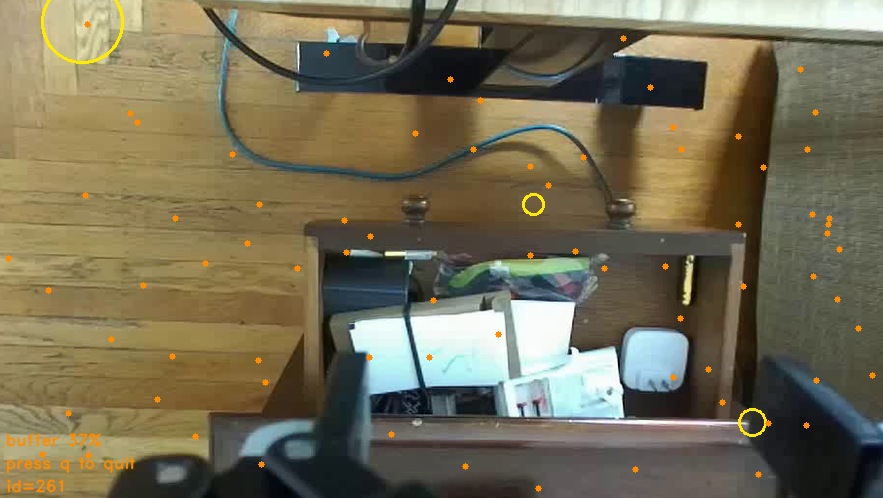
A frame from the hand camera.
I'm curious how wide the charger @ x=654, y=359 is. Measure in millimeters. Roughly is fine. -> 66 millimeters
